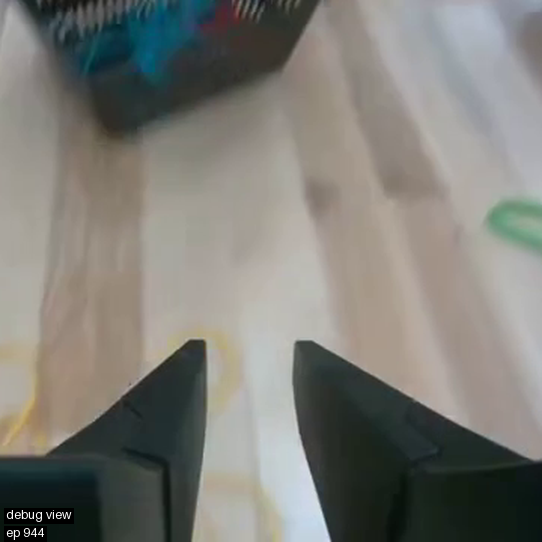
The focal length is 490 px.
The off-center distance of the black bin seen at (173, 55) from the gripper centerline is 2.7 cm to the left.
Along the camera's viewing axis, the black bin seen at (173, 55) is 24.8 cm out.
